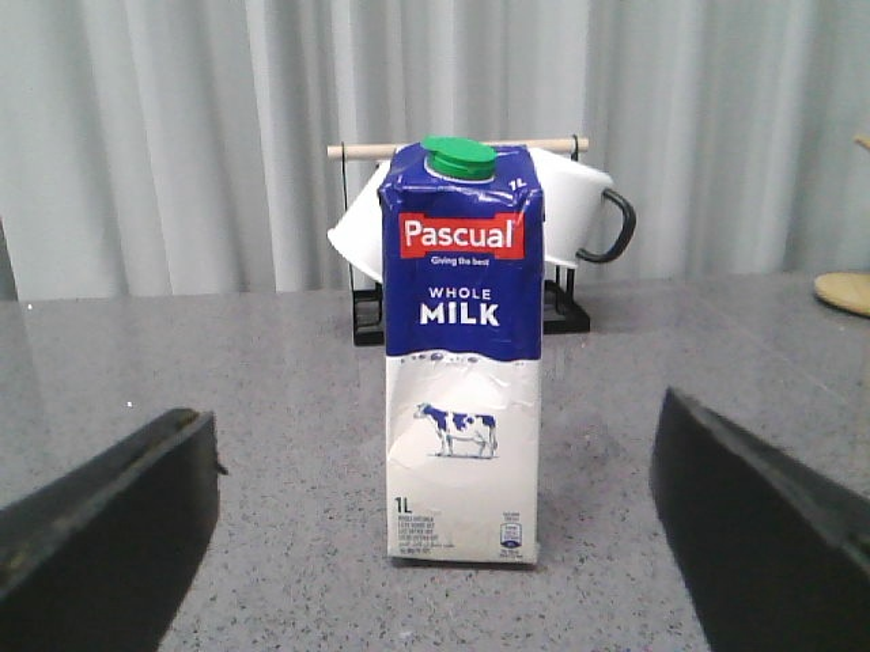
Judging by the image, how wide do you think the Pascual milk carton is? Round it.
about 7 cm
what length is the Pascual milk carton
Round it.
about 20 cm
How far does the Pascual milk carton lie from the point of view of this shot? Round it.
about 30 cm
